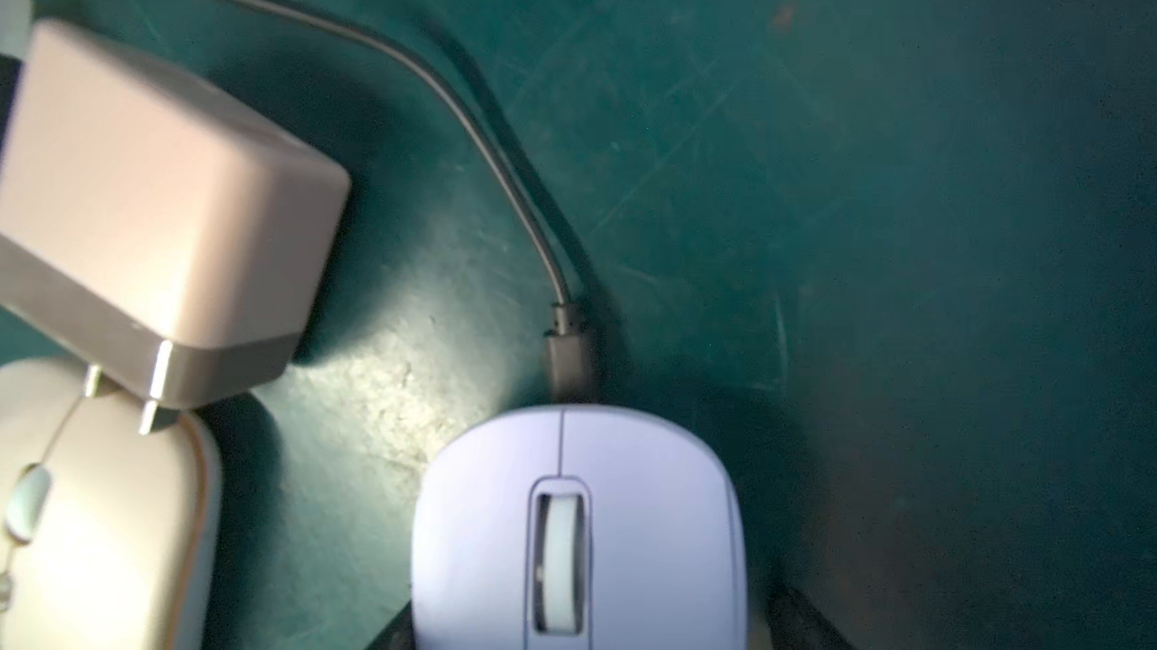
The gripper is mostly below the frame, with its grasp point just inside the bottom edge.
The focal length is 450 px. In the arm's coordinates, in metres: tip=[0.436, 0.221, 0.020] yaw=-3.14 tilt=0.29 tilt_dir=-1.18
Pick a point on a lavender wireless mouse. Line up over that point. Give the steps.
Lavender wireless mouse: at (580, 581)
Where the gripper would land: (596, 628)
Gap right in the picture ≈ 0.000 m
Gap up in the picture ≈ 0.024 m
Picture right, in the arm's axes = (cos(yaw), sin(yaw)) = (cos(-3.14), sin(-3.14)) = (-1.000, -0.002)
Picture up, in the arm's axes = (-sin(yaw), cos(yaw)) = (0.002, -1.000)
Move = gap right × picture right + gap up × picture up = 0.000 × (-1.000, -0.002) + 0.024 × (0.002, -1.000) = (0.000, -0.024) m
Goal = tip + move = (0.436, 0.221) + (0.000, -0.024) = (0.436, 0.197) m
Length of the move = √(0.000² + (-0.024)²) = 0.024 m
Lined up to begin with (within 0.02 m)? 0.024 ≥ 0.02, so no
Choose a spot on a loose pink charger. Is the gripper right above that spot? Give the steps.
Loose pink charger: at (157, 206)
Where the gripper would land: (596, 628)
Gap right in the picture ≈ -0.067 m
Gap up in the picture ≈ 0.077 m
Picture right, in the arm's axes = (cos(yaw), sin(yaw)) = (cos(-3.14), sin(-3.14)) = (-1.000, -0.002)
Picture up, in the arm's axes = (-sin(yaw), cos(yaw)) = (0.002, -1.000)
Move = gap right × picture right + gap up × picture up = -0.067 × (-1.000, -0.002) + 0.077 × (0.002, -1.000) = (0.067, -0.077) m
Goal = tip + move = (0.436, 0.221) + (0.067, -0.077) = (0.503, 0.144) m
Length of the move = √(0.067² + (-0.077)²) = 0.102 m
Lined up (within 0.02 m)? 0.102 ≥ 0.02, so no
